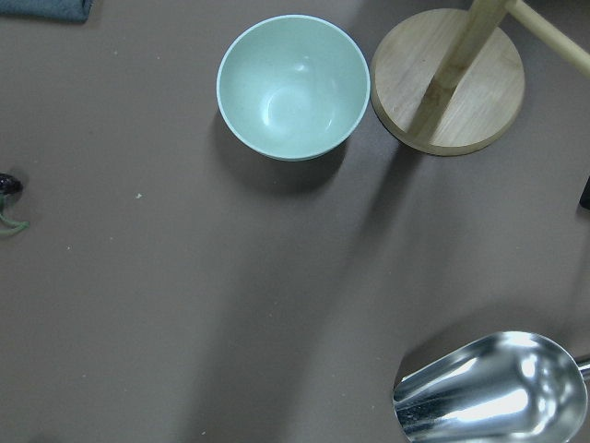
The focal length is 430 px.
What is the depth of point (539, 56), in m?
0.429
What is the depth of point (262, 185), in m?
0.418
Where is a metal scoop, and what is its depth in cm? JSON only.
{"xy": [509, 388], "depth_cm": 36.1}
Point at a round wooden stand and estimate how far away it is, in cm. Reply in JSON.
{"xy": [455, 120], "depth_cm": 40.9}
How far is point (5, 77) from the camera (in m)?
0.448
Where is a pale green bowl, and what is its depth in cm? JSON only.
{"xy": [293, 83], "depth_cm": 42.1}
